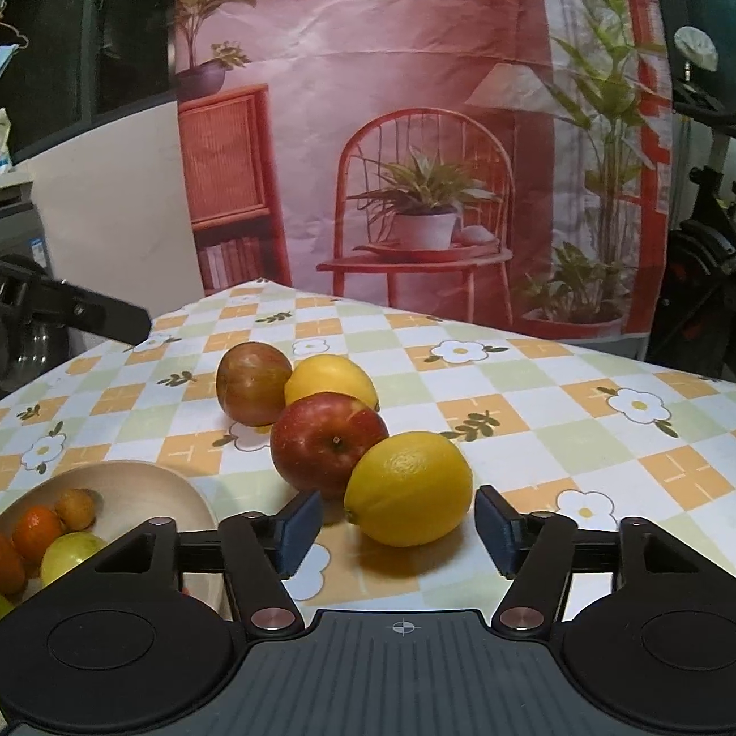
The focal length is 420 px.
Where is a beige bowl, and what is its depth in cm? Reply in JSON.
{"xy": [133, 491], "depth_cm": 22.9}
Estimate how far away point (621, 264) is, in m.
1.008
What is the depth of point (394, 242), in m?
0.913
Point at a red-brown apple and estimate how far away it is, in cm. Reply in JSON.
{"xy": [319, 438], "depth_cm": 22.1}
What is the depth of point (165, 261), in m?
1.110
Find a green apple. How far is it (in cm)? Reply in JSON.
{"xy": [70, 550], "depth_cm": 14.8}
